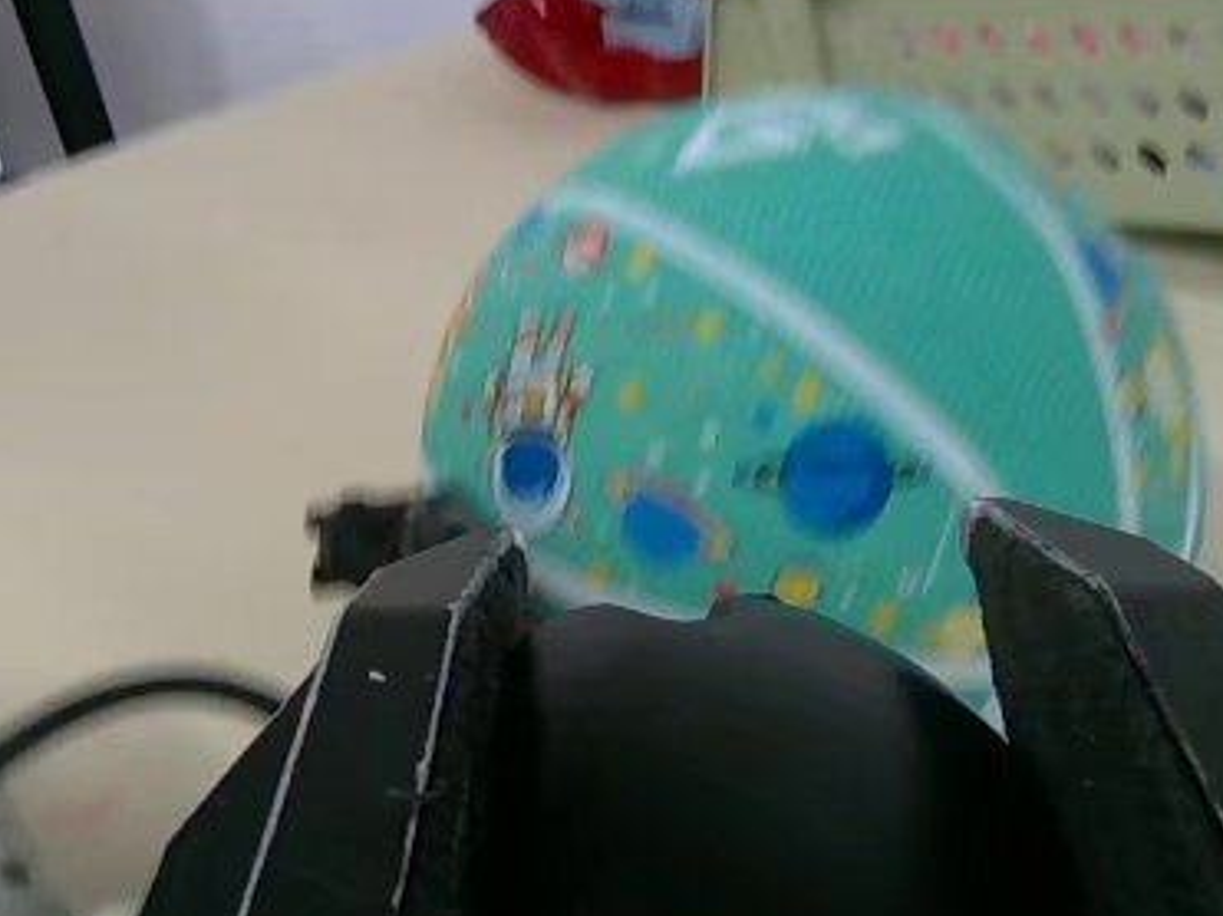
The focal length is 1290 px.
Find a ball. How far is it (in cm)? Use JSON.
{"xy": [799, 324], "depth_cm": 22.0}
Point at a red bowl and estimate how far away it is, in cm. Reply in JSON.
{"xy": [542, 24], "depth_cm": 79.7}
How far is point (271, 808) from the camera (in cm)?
6.3
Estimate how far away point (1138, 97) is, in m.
0.48
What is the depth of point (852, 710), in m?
0.08
